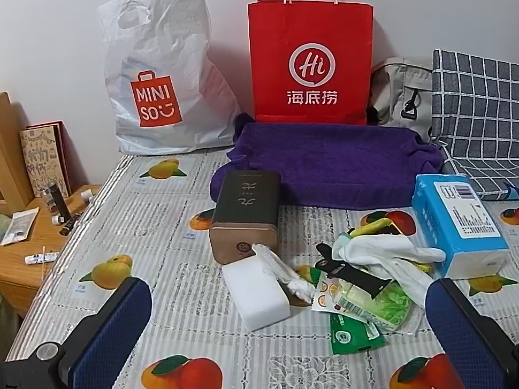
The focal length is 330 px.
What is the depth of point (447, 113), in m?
0.551
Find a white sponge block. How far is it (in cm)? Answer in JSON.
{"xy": [260, 293], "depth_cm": 32.4}
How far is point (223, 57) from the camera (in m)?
0.674
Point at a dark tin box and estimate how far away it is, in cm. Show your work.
Location: (245, 212)
Edge pixels: (213, 217), (278, 218)
Span in pixels = √((278 - 213)² + (218 - 217)²) = 65 px
True span ≈ 7.7 cm
Depth = focal length × true span / span in pixels = 330 × 7.7 / 65 = 39.1 cm
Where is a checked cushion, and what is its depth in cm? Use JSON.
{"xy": [481, 115], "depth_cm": 56.4}
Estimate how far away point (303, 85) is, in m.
0.597
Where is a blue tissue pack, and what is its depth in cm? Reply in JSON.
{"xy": [460, 223], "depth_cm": 36.9}
